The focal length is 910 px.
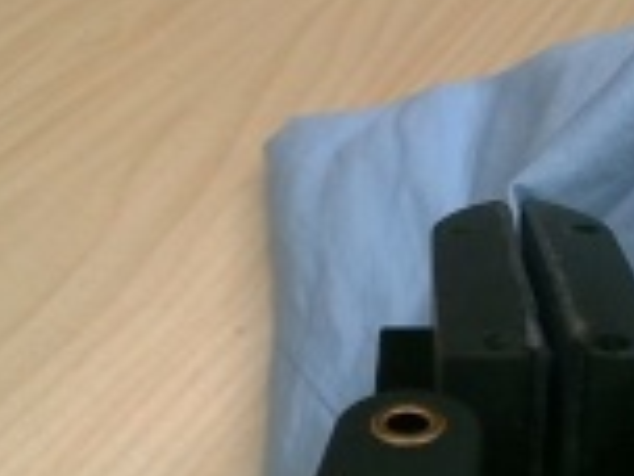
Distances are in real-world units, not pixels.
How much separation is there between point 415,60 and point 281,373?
0.139 meters

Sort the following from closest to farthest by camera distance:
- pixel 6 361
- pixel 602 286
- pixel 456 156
pixel 602 286, pixel 6 361, pixel 456 156

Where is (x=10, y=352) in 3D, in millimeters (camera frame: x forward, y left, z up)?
(239, 76, -29)

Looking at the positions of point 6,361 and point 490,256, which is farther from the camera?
point 6,361

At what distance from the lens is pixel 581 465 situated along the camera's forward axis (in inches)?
3.07

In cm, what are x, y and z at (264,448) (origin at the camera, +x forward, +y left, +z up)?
(22.0, 1.2, -5.0)

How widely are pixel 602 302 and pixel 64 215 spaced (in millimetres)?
211

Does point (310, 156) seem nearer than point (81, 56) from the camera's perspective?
Yes

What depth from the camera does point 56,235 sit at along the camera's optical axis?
26.5cm

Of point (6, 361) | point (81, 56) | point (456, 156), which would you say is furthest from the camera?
point (81, 56)

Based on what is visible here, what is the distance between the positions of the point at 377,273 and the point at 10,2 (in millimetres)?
185

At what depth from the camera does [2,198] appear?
27.5 cm

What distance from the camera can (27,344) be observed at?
24.0cm

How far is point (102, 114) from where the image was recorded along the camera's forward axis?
30.0cm

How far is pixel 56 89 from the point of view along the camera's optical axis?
12.13 inches

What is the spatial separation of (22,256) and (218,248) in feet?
0.172

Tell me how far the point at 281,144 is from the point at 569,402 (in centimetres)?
20.7

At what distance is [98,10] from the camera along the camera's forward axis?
33.8 cm

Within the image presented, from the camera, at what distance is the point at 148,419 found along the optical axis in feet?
0.741

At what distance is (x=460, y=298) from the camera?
89 millimetres

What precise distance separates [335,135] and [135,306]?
0.078 metres

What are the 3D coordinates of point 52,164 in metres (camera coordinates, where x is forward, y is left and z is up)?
(0.284, 0.078, 0.022)

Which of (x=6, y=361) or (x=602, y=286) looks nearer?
(x=602, y=286)
